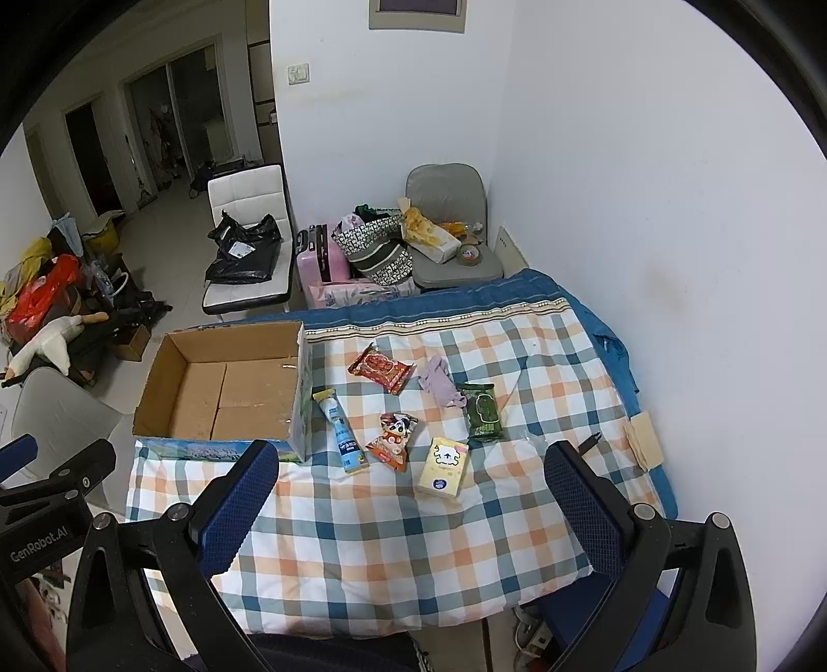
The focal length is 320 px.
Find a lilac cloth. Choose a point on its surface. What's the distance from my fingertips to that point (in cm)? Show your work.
Where the fingertips would meet: at (413, 439), depth ≈ 12.9 cm
Lilac cloth: at (434, 381), depth ≈ 63.8 cm
Forward = object depth − fingertip depth = 63.8 − 12.9 = 50.9 cm
Right of the fingertips ≈ 4.8 cm
Down from the fingertips ≈ 2.4 cm
Straight-line distance = √(forward² + right² + down²) = √(50.9² + 4.8² + 2.4²) = 51.2 cm
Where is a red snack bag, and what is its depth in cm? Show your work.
Position in the image: (392, 374)
Opposite edges: (359, 357), (406, 382)
Apparent size = √((406 − 359)² + (382 − 357)²) = 53 px
True size ≈ 11.2 cm
Distance from the camera = focal length × true size / apparent size = 320 × 11.2 / 53 = 67.6 cm
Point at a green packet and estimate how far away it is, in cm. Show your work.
Position in the image: (480, 409)
Opposite edges: (465, 412), (496, 407)
Apparent size = √((496 − 465)² + (412 − 407)²) = 31 px
True size ≈ 6.0 cm
Distance from the camera = focal length × true size / apparent size = 320 × 6.0 / 31 = 61.9 cm
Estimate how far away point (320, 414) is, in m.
0.597
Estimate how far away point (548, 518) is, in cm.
48.9
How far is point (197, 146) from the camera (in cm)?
306.3
